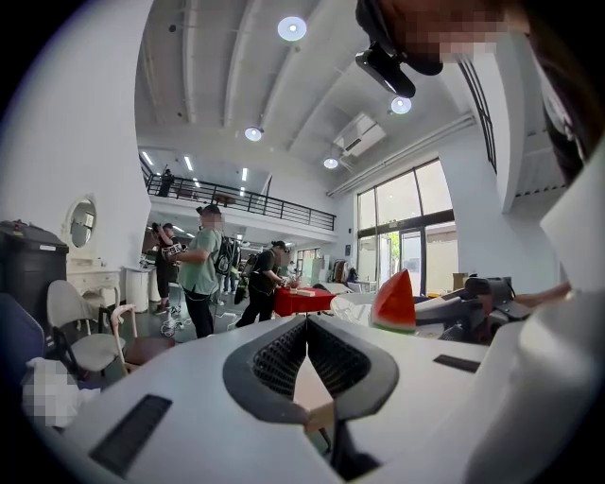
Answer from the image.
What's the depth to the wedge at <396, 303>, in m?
Somewhere near 0.143 m.
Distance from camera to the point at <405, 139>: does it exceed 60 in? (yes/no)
yes
